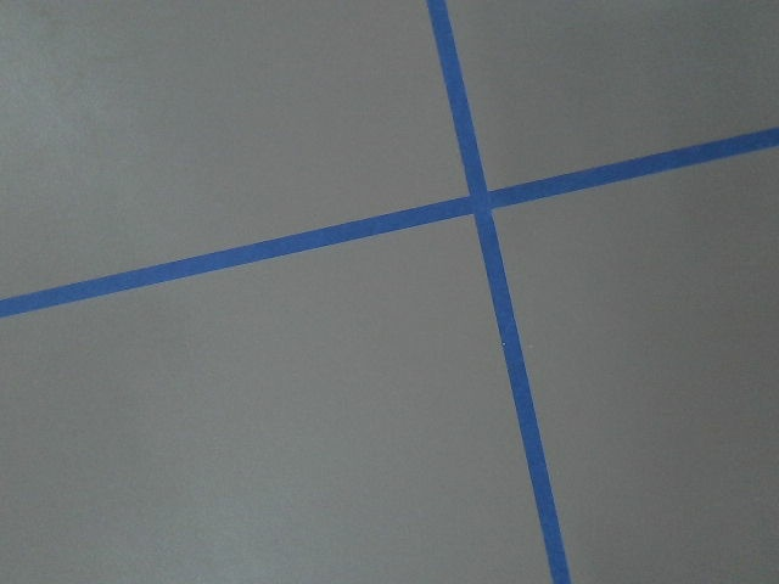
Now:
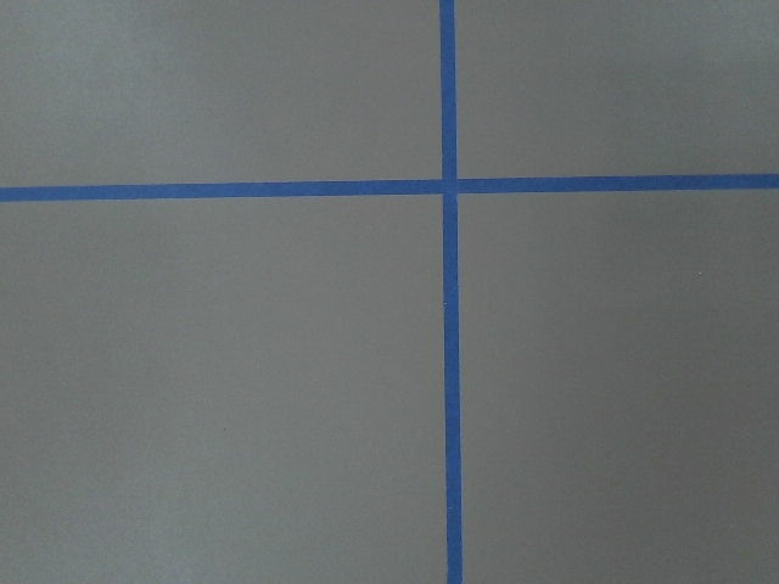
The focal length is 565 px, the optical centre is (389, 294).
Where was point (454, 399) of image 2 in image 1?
[536, 450]
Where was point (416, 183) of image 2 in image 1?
[440, 206]
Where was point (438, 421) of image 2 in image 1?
[522, 479]
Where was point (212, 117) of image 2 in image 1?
[177, 177]
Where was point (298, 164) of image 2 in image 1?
[294, 213]
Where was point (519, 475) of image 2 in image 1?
[627, 520]
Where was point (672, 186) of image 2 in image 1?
[746, 148]
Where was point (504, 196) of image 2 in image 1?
[548, 200]
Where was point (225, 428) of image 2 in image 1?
[277, 537]
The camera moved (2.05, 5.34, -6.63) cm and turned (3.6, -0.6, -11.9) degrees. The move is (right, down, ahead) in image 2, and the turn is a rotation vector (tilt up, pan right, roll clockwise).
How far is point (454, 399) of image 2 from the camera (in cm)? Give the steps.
In image 1: (536, 450)
Lens distortion: small
Without the rotation = (536, 450) rotated by (-3.6, 0.6, 11.9) degrees = (506, 518)
Parallax in y = 518 - 399 = 119 px
Pixels from centre = 518 - 294 = 224 px
Depth = (focal length * move down - pixels from centre * move ahead) / parallax = (565 * 5.34 - 224 * (-6.63)) / 119 = (3017.1 - (-1485.12)) / 119 = 4502.22 / 119 = 37.8 cm
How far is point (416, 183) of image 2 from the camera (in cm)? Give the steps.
In image 1: (440, 206)
Lens distortion: small
Without the rotation = (440, 206) rotated by (-3.6, 0.6, 11.9) degrees = (459, 255)
Parallax in y = 255 - 183 = 72 px
Pixels from centre = 255 - 294 = -39 px
Depth = (focal length * move down - pixels from centre * move ahead) / parallax = (565 * 5.34 - (-39) * (-6.63)) / 72 = (3017.1 - 258.57) / 72 = 2758.53 / 72 = 38.3 cm
